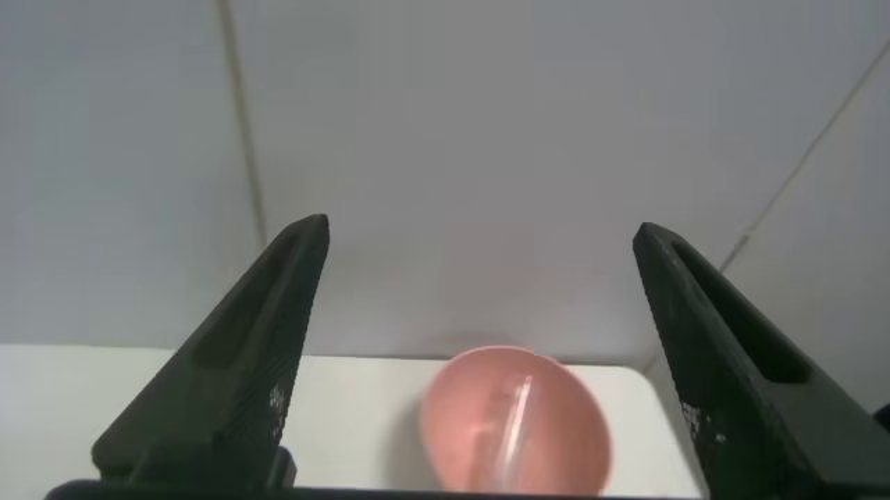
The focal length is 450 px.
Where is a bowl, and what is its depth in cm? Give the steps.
Position in the image: (561, 463)
Edge pixels: (420, 417), (605, 422)
Size in the image = √((605 - 420)² + (422 - 417)²) = 185 px
Real size ≈ 14.5 cm
Depth = focal length · real size / size in the image = 450 · 14.5 / 185 = 35.3 cm
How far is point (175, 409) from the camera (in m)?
0.073
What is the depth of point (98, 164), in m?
0.296
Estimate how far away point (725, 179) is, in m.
0.342
